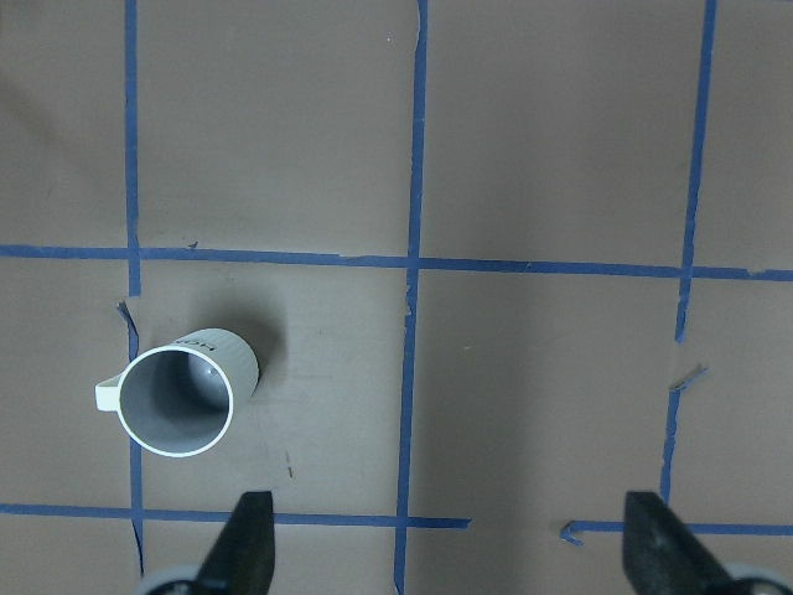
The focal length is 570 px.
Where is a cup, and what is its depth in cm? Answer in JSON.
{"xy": [175, 396], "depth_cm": 49.7}
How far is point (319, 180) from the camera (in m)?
0.492
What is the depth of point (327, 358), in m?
0.512
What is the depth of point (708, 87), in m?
0.487
